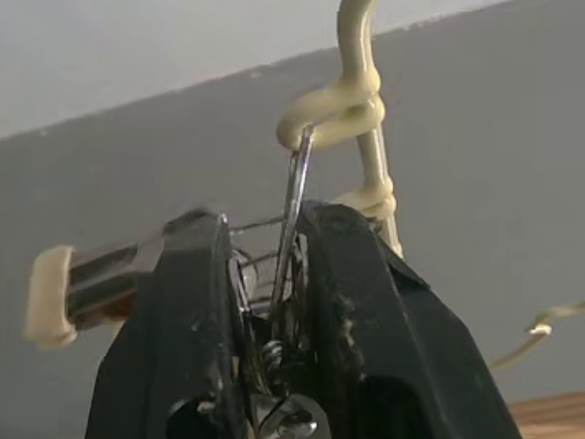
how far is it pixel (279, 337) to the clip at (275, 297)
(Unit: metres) Around 0.006m
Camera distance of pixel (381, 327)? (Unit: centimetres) Around 7.0cm
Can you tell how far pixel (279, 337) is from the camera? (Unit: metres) Around 0.092m
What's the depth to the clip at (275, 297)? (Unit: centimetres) Around 9.5cm
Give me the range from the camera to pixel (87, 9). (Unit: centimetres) Around 80.9cm
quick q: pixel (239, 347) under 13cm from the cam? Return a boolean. True
